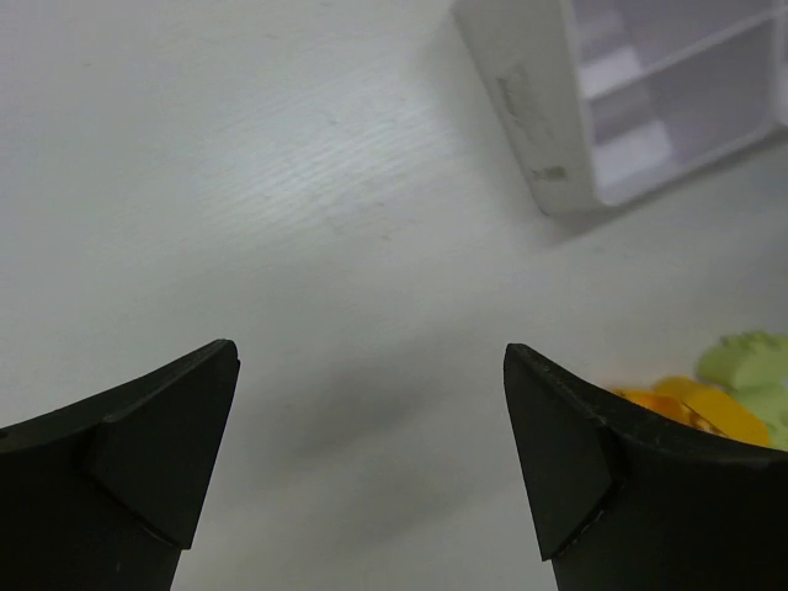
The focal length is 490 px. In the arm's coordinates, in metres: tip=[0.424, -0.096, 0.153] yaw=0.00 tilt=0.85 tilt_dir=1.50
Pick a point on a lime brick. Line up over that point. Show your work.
Lime brick: pixel (751, 363)
Spot straight below the gripper: (359, 320)
Error right in the picture ≈ 0.232 m
Error up in the picture ≈ -0.025 m
Picture right, in the arm's axes = (cos(yaw), sin(yaw)) = (cos(0.00), sin(0.00)) = (1.000, 0.000)
Picture up, in the arm's axes = (-sin(yaw), cos(yaw)) = (0.000, 1.000)
Move = error right × picture right + error up × picture up = 0.232 × (1.000, 0.000) + (-0.025) × (0.000, 1.000) = (0.232, -0.025) m
Target = tip + move = (0.424, -0.096) + (0.232, -0.025) = (0.656, -0.121) m
Length of the move = √(0.232² + (-0.025)²) = 0.233 m
Lined up to begin with (within 0.02 m)? 0.233 ≥ 0.02, so no
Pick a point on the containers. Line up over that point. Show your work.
Containers: pixel (640, 111)
Spot straight below the gripper: (359, 320)
Error right in the picture ≈ 0.167 m
Error up in the picture ≈ 0.126 m
Picture right, in the arm's axes = (cos(yaw), sin(yaw)) = (cos(0.00), sin(0.00)) = (1.000, 0.000)
Picture up, in the arm's axes = (-sin(yaw), cos(yaw)) = (0.000, 1.000)
Move = error right × picture right + error up × picture up = 0.167 × (1.000, 0.000) + 0.126 × (0.000, 1.000) = (0.167, 0.126) m
Target = tip + move = (0.424, -0.096) + (0.167, 0.126) = (0.591, 0.030) m
Length of the move = √(0.167² + 0.126²) = 0.209 m
Lined up to begin with (within 0.02 m)? 0.209 ≥ 0.02, so no
